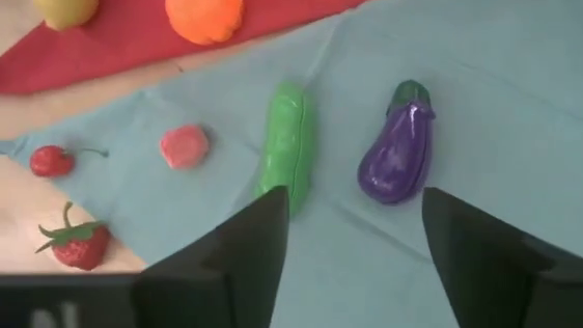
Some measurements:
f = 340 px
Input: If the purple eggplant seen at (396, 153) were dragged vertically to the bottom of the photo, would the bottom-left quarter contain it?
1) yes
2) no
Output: 2
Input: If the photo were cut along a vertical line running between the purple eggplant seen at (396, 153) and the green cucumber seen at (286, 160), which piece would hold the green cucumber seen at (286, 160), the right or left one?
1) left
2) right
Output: 1
